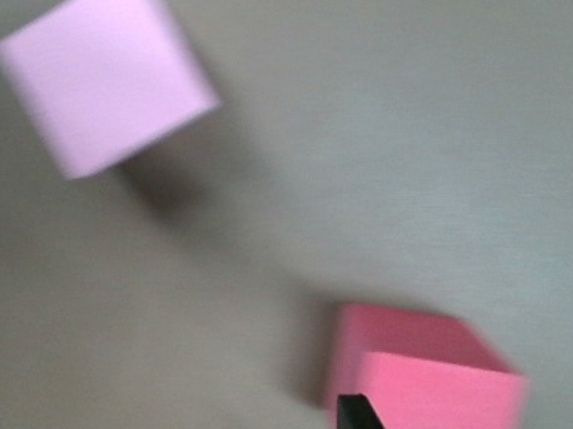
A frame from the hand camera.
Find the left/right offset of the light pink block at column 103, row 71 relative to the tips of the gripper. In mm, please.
27 to the left
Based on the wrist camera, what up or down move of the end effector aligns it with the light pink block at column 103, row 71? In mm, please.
98 up
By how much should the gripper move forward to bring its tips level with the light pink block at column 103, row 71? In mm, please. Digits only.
61
